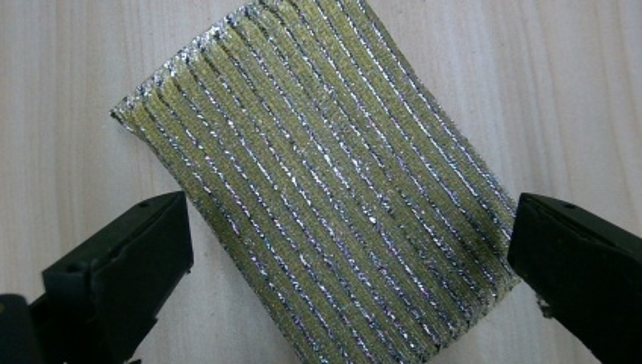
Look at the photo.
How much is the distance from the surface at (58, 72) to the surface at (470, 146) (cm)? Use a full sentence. The distance of the surface at (58, 72) from the surface at (470, 146) is about 15.3 centimeters.
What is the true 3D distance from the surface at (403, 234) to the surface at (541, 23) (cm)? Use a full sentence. Between the surface at (403, 234) and the surface at (541, 23), the distance is 9.9 centimeters.
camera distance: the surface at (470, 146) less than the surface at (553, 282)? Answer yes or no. no
